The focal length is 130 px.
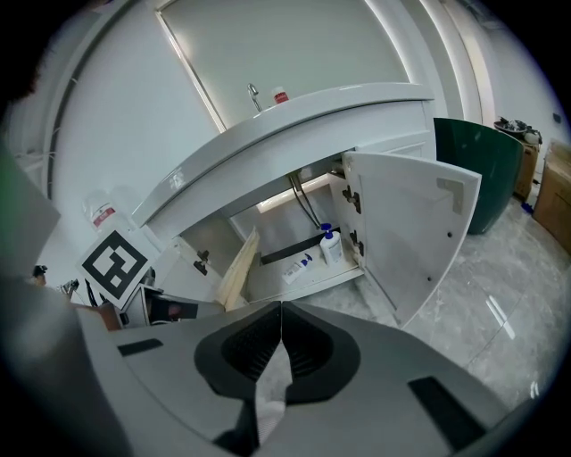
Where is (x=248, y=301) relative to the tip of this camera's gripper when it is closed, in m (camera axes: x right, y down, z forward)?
(-0.168, 0.276, 0.496)

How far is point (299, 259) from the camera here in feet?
2.262

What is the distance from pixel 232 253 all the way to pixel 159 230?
38.2 centimetres

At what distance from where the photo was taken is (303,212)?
0.872m

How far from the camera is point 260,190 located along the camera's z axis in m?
0.721

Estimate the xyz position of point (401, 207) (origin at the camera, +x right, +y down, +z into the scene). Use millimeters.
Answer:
(200, -44, 186)

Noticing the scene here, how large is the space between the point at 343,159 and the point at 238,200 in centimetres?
59.9

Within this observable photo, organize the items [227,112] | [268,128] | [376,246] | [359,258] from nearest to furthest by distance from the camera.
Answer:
[268,128], [376,246], [359,258], [227,112]

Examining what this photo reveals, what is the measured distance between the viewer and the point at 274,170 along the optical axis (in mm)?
296

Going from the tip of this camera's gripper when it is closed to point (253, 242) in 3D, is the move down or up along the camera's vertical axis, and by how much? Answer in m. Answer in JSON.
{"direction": "up", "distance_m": 0.035}

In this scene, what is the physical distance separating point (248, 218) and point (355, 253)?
2.103 ft

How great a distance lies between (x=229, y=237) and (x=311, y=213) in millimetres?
520

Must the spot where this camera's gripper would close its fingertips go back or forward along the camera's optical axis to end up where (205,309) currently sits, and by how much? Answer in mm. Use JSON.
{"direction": "forward", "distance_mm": 45}

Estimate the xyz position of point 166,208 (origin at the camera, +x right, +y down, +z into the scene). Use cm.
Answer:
(-33.4, -7.0, 30.7)

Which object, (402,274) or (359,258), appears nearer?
(402,274)

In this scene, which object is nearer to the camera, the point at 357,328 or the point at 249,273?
the point at 357,328

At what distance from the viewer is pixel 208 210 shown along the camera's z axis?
1.086ft

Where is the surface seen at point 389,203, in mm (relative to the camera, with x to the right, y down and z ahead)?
(198, -57, 216)

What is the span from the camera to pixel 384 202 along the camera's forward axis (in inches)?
9.06

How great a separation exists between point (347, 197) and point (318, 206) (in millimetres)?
459

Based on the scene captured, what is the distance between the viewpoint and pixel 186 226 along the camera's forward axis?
0.348 m

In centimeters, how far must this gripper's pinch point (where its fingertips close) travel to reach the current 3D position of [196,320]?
6.2

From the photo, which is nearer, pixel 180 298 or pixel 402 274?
pixel 180 298

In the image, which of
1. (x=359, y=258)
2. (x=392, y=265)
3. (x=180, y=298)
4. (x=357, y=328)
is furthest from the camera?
(x=359, y=258)

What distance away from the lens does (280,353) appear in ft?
1.818

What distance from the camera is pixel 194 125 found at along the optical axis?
55.9 centimetres

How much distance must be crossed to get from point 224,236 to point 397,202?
701 mm
